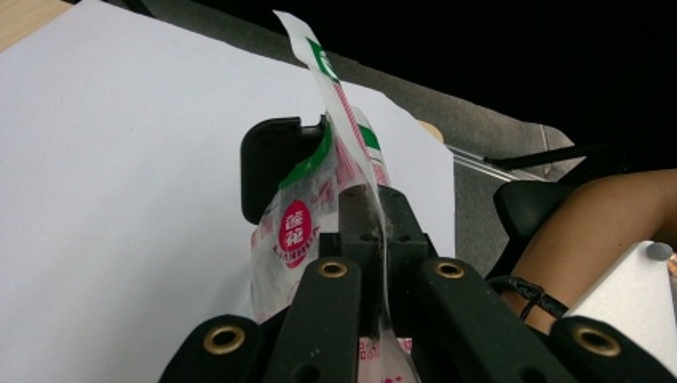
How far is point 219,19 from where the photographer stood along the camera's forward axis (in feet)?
4.765

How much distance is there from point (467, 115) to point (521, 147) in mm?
275

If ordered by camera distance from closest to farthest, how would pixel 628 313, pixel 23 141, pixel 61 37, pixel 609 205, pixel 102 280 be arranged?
pixel 628 313
pixel 102 280
pixel 23 141
pixel 609 205
pixel 61 37

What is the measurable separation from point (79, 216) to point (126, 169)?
2.21 inches

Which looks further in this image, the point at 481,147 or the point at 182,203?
the point at 481,147

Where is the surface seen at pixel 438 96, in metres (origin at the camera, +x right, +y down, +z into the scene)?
(0.456, -0.435, 1.581)

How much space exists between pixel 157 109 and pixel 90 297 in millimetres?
200

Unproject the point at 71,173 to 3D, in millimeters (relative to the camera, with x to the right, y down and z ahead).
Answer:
(-235, -16, 302)

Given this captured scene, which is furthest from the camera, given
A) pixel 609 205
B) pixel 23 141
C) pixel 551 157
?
pixel 551 157

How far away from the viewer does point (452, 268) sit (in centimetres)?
7.3

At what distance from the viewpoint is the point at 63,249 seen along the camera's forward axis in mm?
266

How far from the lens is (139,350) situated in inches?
9.51

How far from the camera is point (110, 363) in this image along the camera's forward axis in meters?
0.233

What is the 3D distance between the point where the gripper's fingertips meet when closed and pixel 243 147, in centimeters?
8.7

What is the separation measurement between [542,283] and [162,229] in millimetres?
332

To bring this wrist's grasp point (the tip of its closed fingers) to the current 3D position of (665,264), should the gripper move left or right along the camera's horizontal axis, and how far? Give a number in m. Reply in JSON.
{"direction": "right", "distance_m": 0.113}

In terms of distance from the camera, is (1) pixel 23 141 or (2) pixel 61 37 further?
(2) pixel 61 37

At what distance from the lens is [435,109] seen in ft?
4.991

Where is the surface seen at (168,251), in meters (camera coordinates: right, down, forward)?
(-0.140, 0.049, 0.285)

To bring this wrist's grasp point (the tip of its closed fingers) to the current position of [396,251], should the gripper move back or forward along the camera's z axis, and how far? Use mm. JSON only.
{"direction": "back", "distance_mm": 32}

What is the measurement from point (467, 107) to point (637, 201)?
132.8 centimetres

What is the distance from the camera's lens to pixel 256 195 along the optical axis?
0.640ft

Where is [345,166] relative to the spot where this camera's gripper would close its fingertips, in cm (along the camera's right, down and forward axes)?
(-0.7, -1.7, 1.4)

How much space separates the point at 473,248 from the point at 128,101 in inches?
42.64

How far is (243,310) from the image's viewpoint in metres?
0.273

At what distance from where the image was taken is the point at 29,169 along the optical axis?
11.62 inches

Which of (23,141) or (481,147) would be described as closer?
(23,141)
